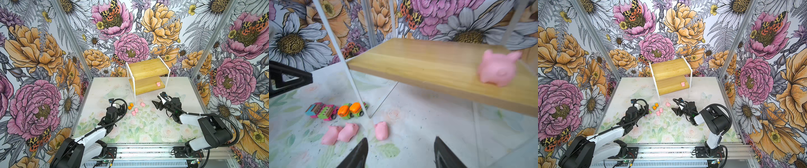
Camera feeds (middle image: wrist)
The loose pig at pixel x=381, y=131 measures 1.3 in across.
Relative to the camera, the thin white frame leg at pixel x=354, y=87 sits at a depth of 8.4 in.
